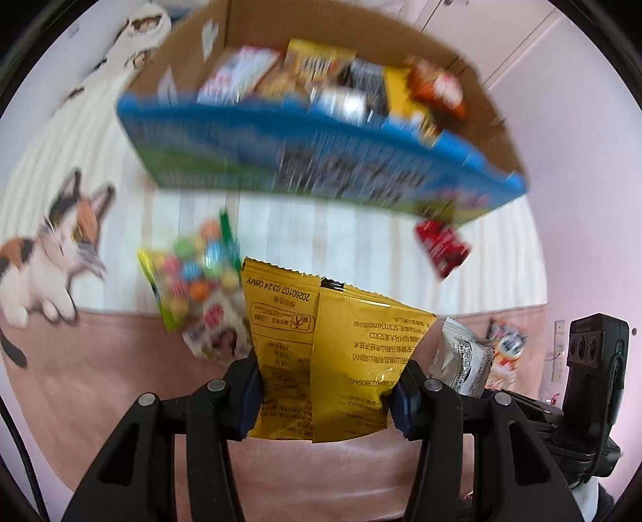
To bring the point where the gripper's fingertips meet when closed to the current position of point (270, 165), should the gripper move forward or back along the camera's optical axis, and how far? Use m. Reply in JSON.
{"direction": "forward", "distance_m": 0.027}

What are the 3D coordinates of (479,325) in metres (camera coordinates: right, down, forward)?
(0.209, 0.070, 0.273)

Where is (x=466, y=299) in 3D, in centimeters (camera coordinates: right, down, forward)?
(18.2, 3.4, 27.1)

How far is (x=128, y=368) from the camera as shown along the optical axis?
0.175 m

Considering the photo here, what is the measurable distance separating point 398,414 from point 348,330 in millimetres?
38

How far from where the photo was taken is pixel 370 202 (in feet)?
0.731

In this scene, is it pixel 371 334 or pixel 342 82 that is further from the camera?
pixel 342 82

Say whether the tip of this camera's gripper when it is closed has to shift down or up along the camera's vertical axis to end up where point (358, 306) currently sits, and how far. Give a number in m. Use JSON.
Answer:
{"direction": "up", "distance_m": 0.023}

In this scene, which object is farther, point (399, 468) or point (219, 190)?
point (399, 468)

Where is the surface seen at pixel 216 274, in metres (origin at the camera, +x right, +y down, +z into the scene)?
(-0.092, 0.002, 0.203)

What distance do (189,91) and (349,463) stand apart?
44.0 cm

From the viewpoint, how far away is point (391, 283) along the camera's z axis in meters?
0.246

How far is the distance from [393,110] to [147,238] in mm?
288

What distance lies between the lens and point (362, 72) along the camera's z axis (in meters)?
0.234

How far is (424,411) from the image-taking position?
0.069 metres

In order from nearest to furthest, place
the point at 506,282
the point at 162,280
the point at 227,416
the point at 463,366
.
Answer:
the point at 227,416 → the point at 463,366 → the point at 162,280 → the point at 506,282

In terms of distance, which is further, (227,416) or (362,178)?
(362,178)

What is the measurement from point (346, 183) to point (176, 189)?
0.499 feet

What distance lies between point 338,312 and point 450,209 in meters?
0.201

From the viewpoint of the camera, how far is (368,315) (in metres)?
0.080

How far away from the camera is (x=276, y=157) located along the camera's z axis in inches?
5.79

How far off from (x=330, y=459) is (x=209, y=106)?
1.059ft

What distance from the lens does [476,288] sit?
0.277 meters

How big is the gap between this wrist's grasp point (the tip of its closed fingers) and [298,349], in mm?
47

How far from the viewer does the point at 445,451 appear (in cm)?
4.7

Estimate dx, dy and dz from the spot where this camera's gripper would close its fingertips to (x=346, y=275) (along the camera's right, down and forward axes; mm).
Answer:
(24, -32, 103)

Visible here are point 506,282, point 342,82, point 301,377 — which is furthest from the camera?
point 506,282
